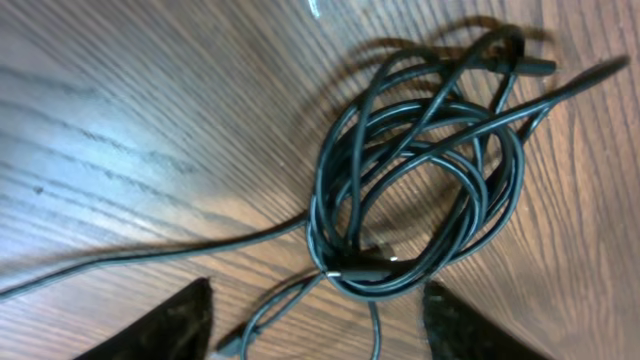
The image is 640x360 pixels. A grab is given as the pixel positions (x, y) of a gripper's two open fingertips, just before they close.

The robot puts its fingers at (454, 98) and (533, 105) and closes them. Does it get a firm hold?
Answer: No

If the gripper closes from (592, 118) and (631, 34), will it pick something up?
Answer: No

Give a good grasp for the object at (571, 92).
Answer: [[514, 144], [554, 47]]

